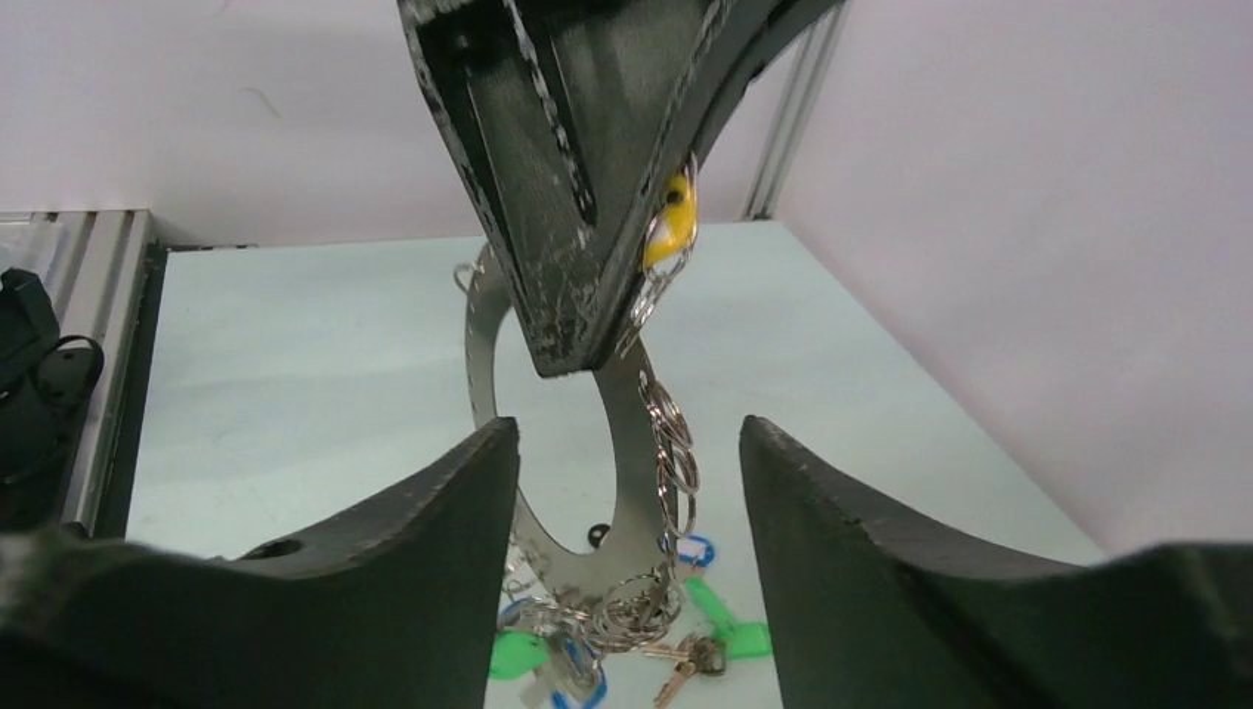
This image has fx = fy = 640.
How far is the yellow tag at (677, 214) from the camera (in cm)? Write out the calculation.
Real size ≈ 1.7 cm
Edge pixels: (662, 258), (689, 183)
Apparent size = sqrt((689 - 662)^2 + (258 - 183)^2) = 80 px
Depth = focal length * real size / apparent size = 640 * 1.7 / 80 = 13.6 cm
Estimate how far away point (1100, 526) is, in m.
0.547
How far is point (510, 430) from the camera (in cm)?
13.4
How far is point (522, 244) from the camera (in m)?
0.140
